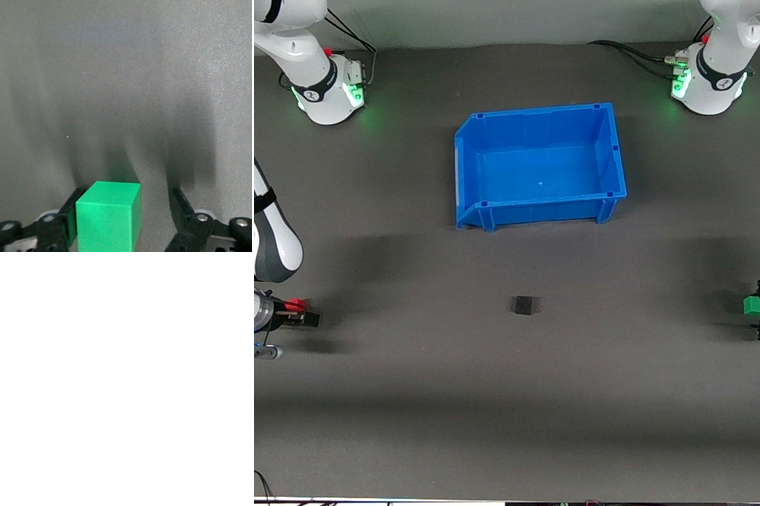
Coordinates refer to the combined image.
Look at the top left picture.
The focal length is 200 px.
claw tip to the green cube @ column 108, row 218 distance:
4.5 cm.
